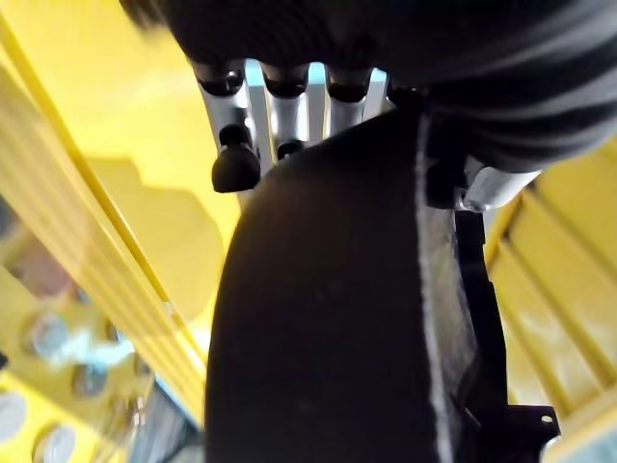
Input: Please compute the straight-line distance between the point at column 218, row 64 and the point at column 252, row 152.
(1) 43mm
(2) 168mm
(3) 334mm
(4) 85mm
Output: (1) 43mm
Input: For this image, determine the depth of the point at column 54, row 23.
(1) 63mm
(2) 157mm
(3) 100mm
(4) 247mm
Output: (3) 100mm
Input: Measure how much further back the point at column 455, row 316 is relative to the point at column 282, row 349.
(1) 49mm
(2) 18mm
(3) 30mm
Output: (3) 30mm
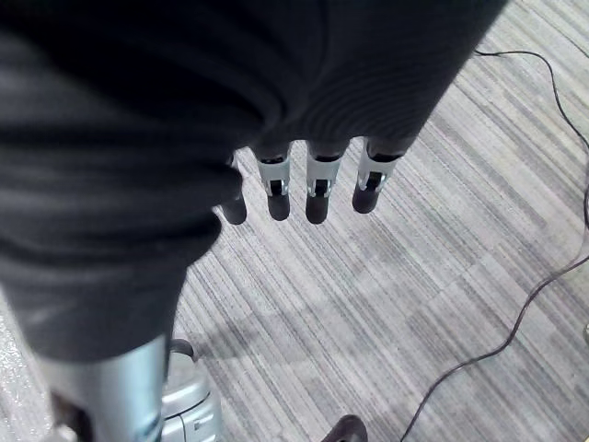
Input: Please compute the straight-line distance between the point at column 354, row 98 and the point at column 143, row 379.
(1) 87mm
(2) 151mm
Output: (1) 87mm
Input: For this image, determine the depth of the point at column 17, row 85.
(1) 39mm
(2) 23mm
Output: (1) 39mm
Input: Measure how much further back the point at column 143, row 379 is relative to the point at column 317, row 35.
Output: 22mm
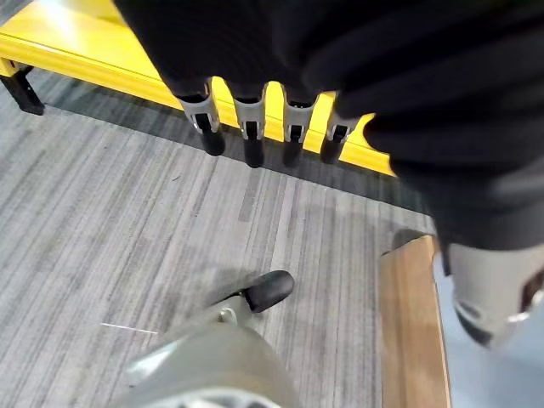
Input: Please compute the straight-line distance between the point at column 331, row 274 and the point at column 160, row 32.
(1) 1119mm
(2) 659mm
Output: (2) 659mm
Input: For this image, determine the depth of the point at column 79, row 320.
(1) 503mm
(2) 1067mm
Output: (1) 503mm
Input: Measure how much further back the point at column 181, row 149 is relative to the point at column 54, row 218.
(1) 276mm
(2) 154mm
Output: (2) 154mm
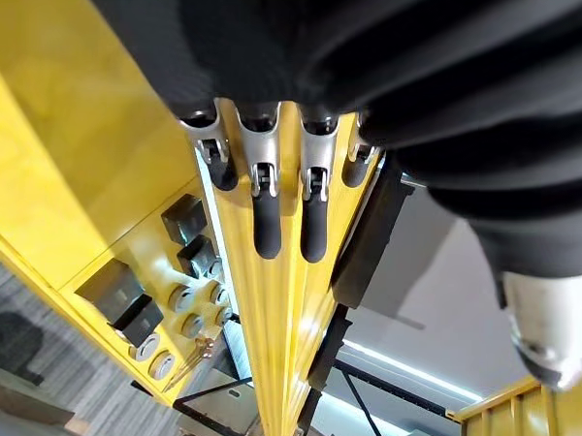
Input: Please compute the straight-line distance between the point at column 519, row 221 and the point at column 316, row 72.
(1) 470mm
(2) 52mm
(3) 109mm
(4) 226mm
Output: (2) 52mm
Input: For this image, determine the depth of the point at column 316, row 72.
(1) 117mm
(2) 70mm
Output: (2) 70mm
